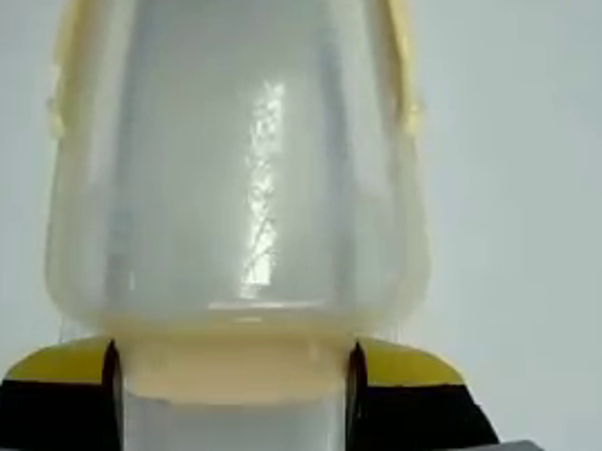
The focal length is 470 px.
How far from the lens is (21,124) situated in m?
0.21

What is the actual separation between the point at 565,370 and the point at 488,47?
19.2 cm

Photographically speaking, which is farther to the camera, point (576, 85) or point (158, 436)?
point (576, 85)

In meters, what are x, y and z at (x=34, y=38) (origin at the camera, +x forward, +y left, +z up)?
(0.222, 0.153, 0.104)

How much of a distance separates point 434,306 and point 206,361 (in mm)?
135

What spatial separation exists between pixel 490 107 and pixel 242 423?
208 mm

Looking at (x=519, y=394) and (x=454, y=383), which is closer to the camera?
(x=454, y=383)

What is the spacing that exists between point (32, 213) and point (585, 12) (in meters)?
0.39

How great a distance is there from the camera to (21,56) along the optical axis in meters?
0.22

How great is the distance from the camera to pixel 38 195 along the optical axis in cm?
20.6

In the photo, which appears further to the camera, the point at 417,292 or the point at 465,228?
the point at 465,228

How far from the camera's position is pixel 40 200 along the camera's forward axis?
205mm

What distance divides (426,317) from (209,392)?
129 mm

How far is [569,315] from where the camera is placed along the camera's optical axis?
0.23 meters

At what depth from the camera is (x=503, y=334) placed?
220mm

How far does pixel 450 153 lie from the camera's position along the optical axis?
237 mm

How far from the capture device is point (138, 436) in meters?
0.19

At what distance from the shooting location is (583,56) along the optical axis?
0.27 metres

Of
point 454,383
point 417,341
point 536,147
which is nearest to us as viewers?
point 454,383

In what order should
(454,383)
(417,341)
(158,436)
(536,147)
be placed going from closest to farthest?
(454,383)
(158,436)
(417,341)
(536,147)

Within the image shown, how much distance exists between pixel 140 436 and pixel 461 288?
0.538ft

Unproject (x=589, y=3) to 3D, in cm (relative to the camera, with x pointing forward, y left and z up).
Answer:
(28.3, -23.2, 15.4)

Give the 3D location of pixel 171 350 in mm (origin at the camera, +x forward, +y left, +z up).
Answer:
(115, 32, -33)
